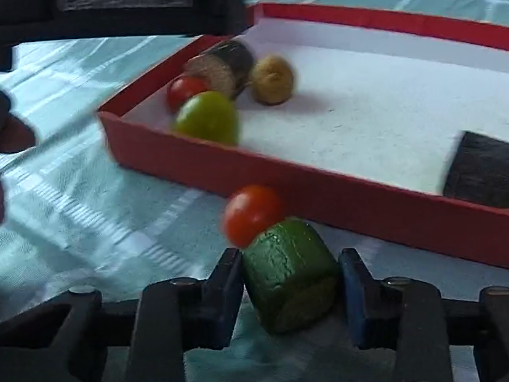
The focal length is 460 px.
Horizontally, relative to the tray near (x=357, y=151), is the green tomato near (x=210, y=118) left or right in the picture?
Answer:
left
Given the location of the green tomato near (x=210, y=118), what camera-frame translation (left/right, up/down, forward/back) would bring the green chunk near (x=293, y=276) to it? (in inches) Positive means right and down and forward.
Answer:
-1.6, -2.0, 4.1
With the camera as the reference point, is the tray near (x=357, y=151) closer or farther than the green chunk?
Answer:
farther
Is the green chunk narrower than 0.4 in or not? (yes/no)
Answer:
No
